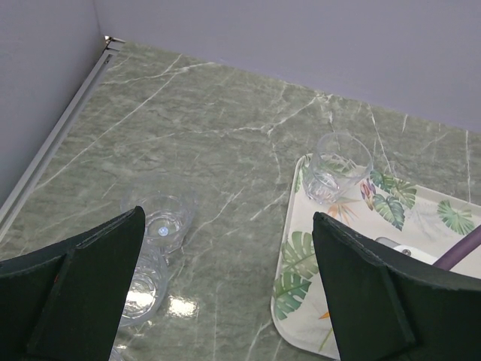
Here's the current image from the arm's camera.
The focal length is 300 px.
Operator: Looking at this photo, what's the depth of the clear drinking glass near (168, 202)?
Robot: Around 43 cm.
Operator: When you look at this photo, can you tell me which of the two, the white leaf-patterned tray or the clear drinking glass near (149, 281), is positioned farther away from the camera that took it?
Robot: Looks like the white leaf-patterned tray.
